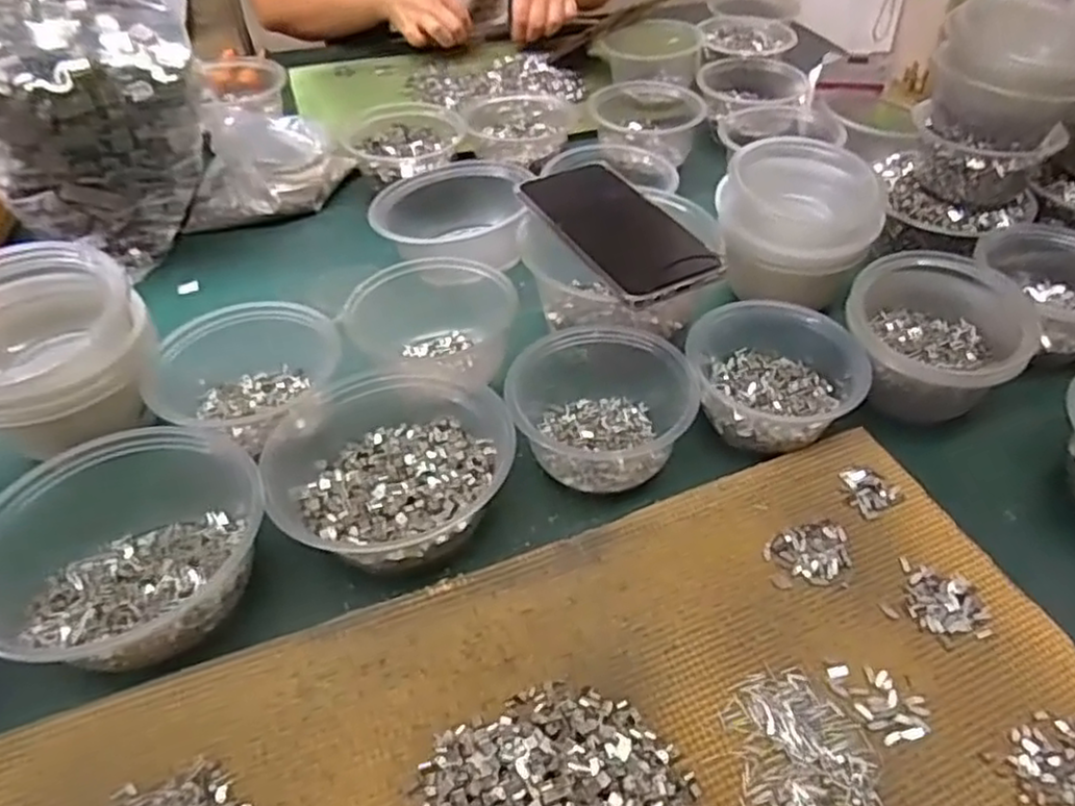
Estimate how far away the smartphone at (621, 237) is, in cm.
51.8
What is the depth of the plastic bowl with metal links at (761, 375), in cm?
49.7
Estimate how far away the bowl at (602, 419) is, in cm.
48.5
